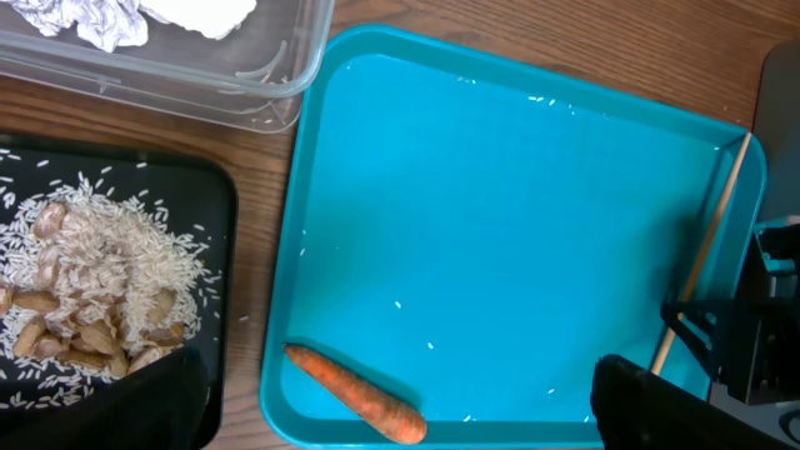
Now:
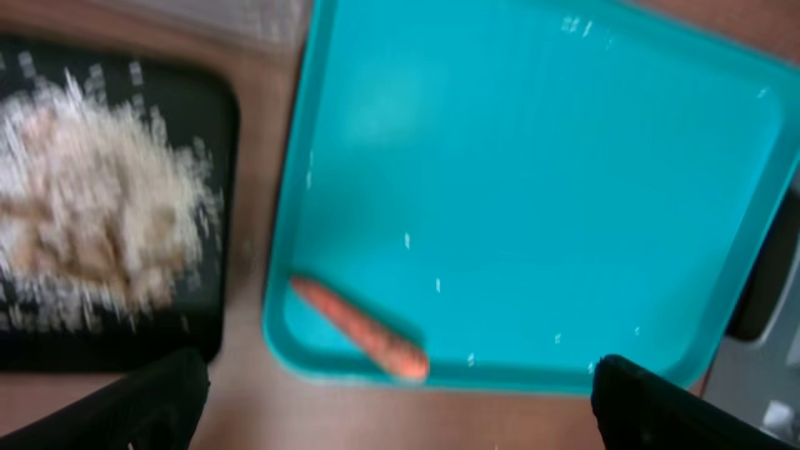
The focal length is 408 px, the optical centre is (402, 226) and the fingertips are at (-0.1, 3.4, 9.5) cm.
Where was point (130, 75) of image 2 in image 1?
[137, 170]
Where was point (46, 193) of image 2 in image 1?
[54, 282]
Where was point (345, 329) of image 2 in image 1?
[341, 396]
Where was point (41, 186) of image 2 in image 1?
[50, 276]
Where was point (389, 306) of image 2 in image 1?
[384, 370]
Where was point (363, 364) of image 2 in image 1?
[361, 432]
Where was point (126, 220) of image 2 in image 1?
[130, 304]
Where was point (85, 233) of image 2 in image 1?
[90, 319]
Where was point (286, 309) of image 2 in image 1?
[283, 381]
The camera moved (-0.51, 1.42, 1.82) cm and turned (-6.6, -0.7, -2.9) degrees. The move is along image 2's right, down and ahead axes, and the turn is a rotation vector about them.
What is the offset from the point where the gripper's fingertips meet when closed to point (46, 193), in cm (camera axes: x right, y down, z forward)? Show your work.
In image 1: (54, 282)
Lens distortion: small, but there's too little parallax to triangulate reliably
Depth by eye ≈ 22.7 cm
Right of the camera ≈ -20.1 cm
Down from the camera ≈ -1.9 cm
From the fingertips = (right, down, depth) - fingertips = (-20.1, -1.9, 22.7) - (-0.1, 3.4, 9.5) = (-20.0, -5.3, 13.2) cm
Between the fingers? no
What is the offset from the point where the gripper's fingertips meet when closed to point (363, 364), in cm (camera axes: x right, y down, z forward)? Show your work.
In image 1: (361, 432)
Lens distortion: small
Corrected for the turn = (361, 432) rotated by (6.6, 0.7, 2.9) degrees = (359, 374)
Shift in y = 374 - 364 = 10 px
Pixels from centre = 374 - 226 = 148 px
Depth = (focal length × move down - pixels from centre × move ahead) / shift = (408 × 1.42 - 148 × 1.82) / 10 = (579.36 - 269.36) / 10 = 310 / 10 = 31.0 cm
Right of the camera = (x - centre x) × depth / focal length = (363 - 402) × 31.0 / 408 = -3.0 cm
Down from the camera = (y - centre y) × depth / focal length = (364 - 226) × 31.0 / 408 = 10.5 cm
From the fingertips = (right, down, depth) - fingertips = (-3.0, 10.5, 31.0) - (-0.1, 3.4, 9.5) = (-2.9, 7.1, 21.5) cm
Between the fingers? no
